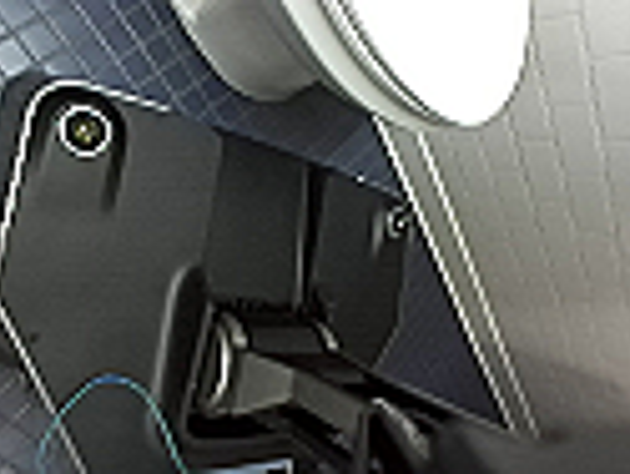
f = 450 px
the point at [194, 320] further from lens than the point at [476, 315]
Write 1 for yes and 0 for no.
0
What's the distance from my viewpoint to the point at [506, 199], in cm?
~112.4 cm.
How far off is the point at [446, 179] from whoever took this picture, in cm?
~123.8 cm.
